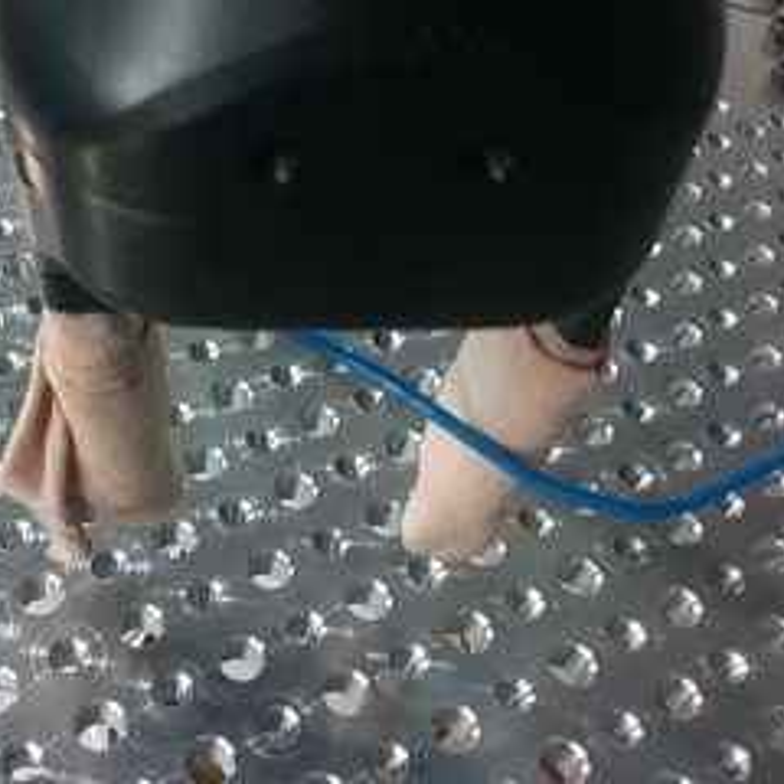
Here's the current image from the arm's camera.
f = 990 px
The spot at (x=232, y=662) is 0.000 metres above the table.
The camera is 0.168 metres above the table.
